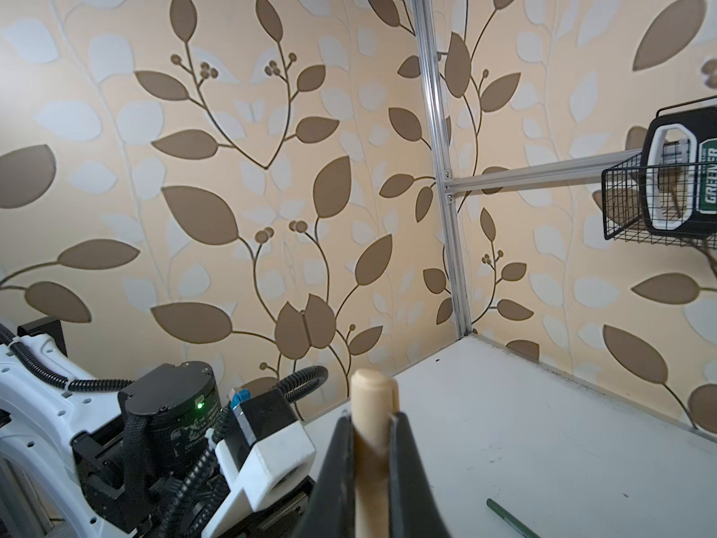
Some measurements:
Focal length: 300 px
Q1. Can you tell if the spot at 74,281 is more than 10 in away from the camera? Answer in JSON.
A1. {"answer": true}

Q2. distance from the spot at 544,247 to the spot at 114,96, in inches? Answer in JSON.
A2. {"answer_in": 34.6}

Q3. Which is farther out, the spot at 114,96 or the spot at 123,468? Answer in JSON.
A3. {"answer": "spot at 114,96"}

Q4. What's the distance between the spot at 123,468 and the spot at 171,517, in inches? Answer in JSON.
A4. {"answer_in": 3.6}

